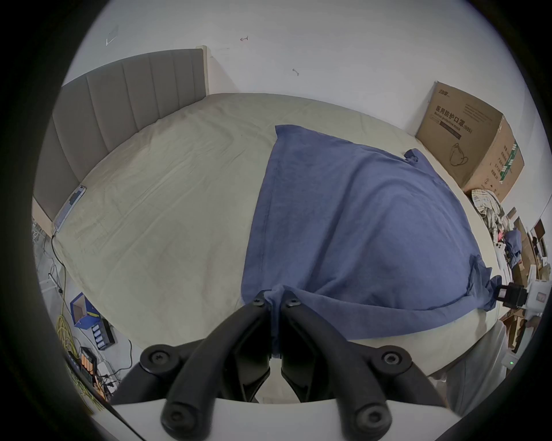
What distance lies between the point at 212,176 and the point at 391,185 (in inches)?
14.67

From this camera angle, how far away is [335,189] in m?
0.268

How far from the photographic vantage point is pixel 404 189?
0.303 m

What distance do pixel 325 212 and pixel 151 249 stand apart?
0.811 feet

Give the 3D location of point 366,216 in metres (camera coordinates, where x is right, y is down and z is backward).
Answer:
(0.142, -0.008, -0.234)

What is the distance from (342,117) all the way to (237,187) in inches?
25.42

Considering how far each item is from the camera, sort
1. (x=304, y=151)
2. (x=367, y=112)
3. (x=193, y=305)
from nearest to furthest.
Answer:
(x=193, y=305), (x=304, y=151), (x=367, y=112)

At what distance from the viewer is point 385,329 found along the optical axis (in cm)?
12.1

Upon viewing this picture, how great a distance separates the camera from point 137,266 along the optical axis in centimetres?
15.3

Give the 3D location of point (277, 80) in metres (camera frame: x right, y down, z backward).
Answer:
(0.009, -0.878, -0.771)

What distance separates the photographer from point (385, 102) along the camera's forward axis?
0.716 m

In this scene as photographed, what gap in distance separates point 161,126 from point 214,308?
0.650m

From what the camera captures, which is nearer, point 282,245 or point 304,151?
point 282,245

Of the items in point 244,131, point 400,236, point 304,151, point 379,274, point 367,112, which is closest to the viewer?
point 379,274

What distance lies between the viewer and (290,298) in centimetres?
9.1

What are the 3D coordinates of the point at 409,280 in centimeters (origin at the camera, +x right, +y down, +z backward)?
(17.6, 7.9, -15.9)

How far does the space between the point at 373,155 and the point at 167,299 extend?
50.5 cm

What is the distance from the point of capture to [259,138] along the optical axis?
0.363 m

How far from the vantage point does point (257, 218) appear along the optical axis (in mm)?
213

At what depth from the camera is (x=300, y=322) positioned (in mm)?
69

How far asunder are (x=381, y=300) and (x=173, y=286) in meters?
0.234

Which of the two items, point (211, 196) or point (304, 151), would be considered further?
point (304, 151)
